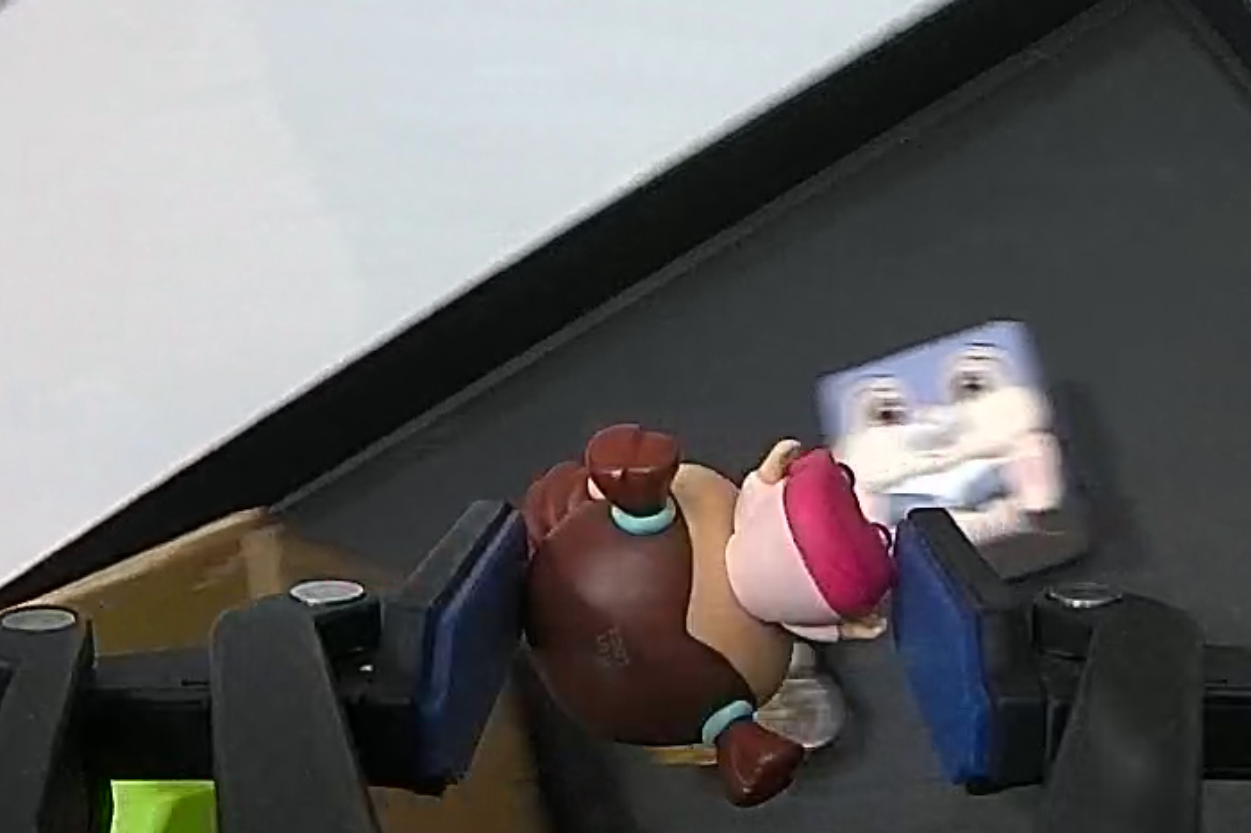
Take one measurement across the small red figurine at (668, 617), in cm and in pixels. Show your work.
Physical size ~ 2.8 cm
Endpoints: (610, 736), (734, 486)
Size in pixels = sqrt((734 - 610)**2 + (736 - 486)**2) = 279 px
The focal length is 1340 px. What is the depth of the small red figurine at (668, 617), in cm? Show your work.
Distance from the camera = focal length * physical size / size in pixels = 1340 * 2.8 / 279 = 13.4 cm
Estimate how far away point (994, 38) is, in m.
0.320
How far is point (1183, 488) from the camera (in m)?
0.263
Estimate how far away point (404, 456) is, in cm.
35.1
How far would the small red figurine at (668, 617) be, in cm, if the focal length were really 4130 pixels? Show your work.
Distance from the camera = focal length * physical size / size in pixels = 4130 * 2.8 / 279 = 41.4 cm
